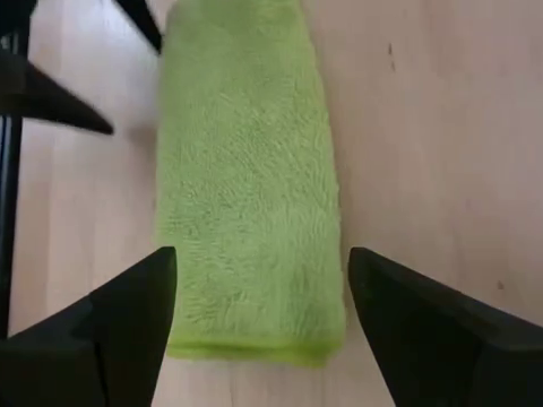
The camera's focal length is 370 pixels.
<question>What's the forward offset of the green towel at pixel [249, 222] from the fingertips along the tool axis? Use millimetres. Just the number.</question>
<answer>46</answer>
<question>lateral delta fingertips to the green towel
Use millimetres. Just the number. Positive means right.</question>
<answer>-6</answer>
